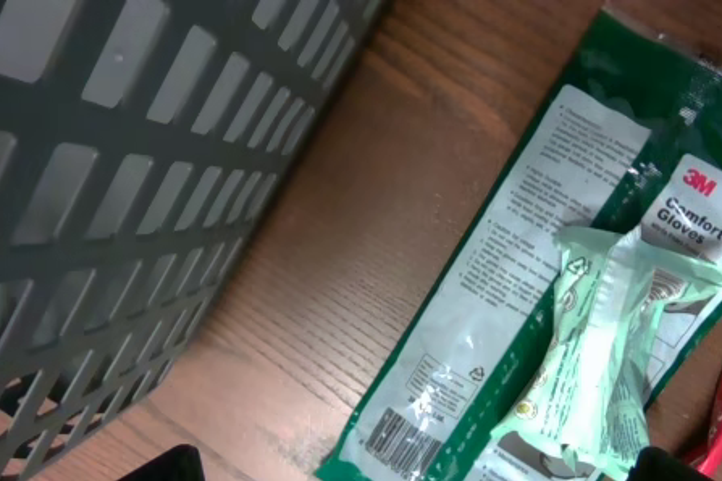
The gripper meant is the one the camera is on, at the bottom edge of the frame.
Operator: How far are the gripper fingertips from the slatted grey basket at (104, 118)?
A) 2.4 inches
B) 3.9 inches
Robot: B) 3.9 inches
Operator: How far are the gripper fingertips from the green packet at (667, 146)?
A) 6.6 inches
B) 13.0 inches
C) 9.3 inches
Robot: C) 9.3 inches
